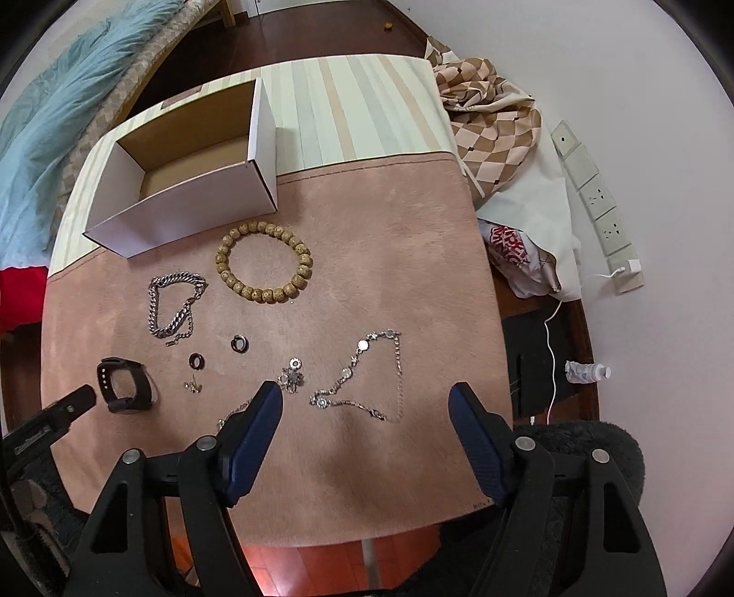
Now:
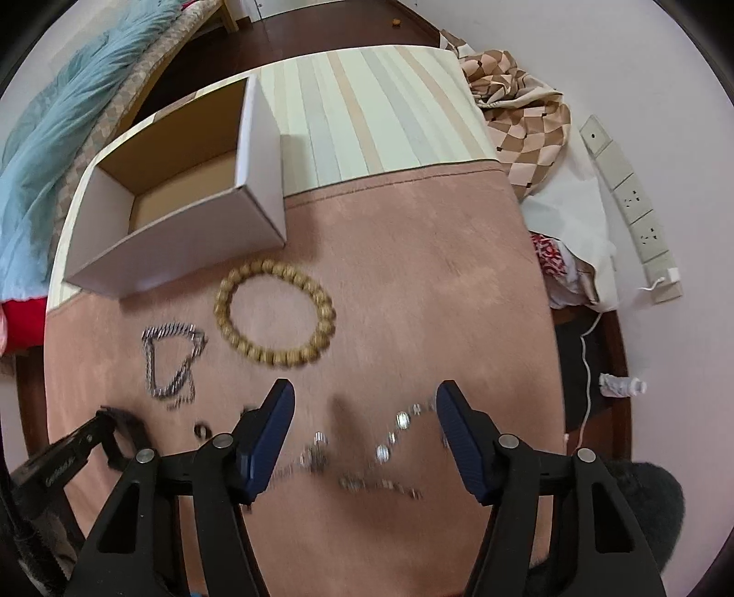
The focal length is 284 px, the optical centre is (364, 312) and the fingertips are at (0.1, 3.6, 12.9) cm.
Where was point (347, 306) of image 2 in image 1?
[321, 257]
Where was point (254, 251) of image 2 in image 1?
[251, 216]
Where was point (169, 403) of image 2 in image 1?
[168, 340]
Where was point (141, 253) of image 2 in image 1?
[154, 215]
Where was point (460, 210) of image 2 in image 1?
[414, 189]
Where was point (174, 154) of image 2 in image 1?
[186, 137]
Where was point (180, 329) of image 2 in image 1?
[184, 276]
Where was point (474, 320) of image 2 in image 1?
[421, 270]
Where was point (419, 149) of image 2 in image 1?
[387, 143]
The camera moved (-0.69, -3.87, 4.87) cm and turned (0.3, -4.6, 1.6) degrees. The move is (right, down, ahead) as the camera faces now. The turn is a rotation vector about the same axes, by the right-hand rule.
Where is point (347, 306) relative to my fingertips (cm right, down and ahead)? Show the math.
Same point in image 1: (321, 257)
Lens distortion: small
With the camera's turn undone = (321, 257) rotated by (-0.3, 4.6, -1.6) degrees = (343, 260)
Disparity in y = 260 - 306 = -46 px
Pixels from centre = 260 - 312 = -52 px
Depth = (focal length · move down - pixels from centre · move ahead) / disparity = (284 · (-3.87) - (-52) · 4.87) / (-46) = (-1099.08 - (-253.24)) / (-46) = -845.84 / (-46) = 18.4 cm
Right of the camera = (x - centre x) · depth / focal length = (347 - 364) · 18.4 / 284 = -1.1 cm
Down from the camera = (y - centre y) · depth / focal length = (306 - 312) · 18.4 / 284 = -0.4 cm
From the fingertips = (right, down, depth) - fingertips = (-1.1, -0.4, 18.4) - (0.1, 3.6, 12.9) = (-1.2, -4.0, 5.5) cm
Between the fingers? no
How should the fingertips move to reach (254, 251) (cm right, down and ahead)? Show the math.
Same point in image 1: (251, 216)
Lens distortion: too large to triangulate
Depth by eye ≈ 18.3 cm
Right of the camera ≈ -7.6 cm
Down from the camera ≈ -4.2 cm
From the fingertips = (right, down, depth) - fingertips = (-7.6, -4.2, 18.3) - (0.1, 3.6, 12.9) = (-7.7, -7.8, 5.4) cm
Between the fingers? no
